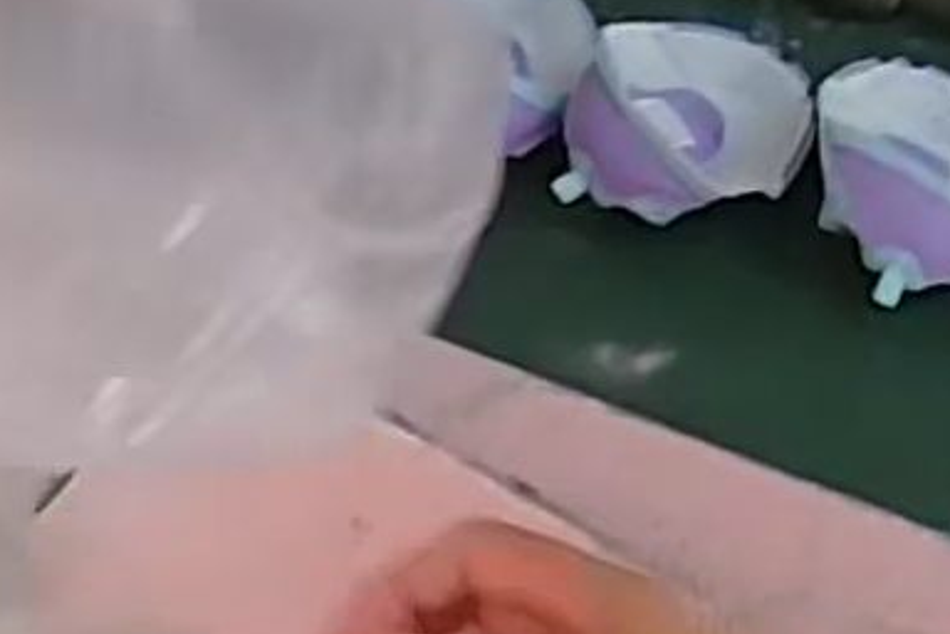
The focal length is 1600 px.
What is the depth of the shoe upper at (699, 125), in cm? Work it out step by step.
Edges: (561, 125), (813, 125)
Real size ≈ 13.9 cm
Apparent size = 813 − 561 = 252 px
Depth = focal length × real size / apparent size = 1600 × 13.9 / 252 = 88.3 cm
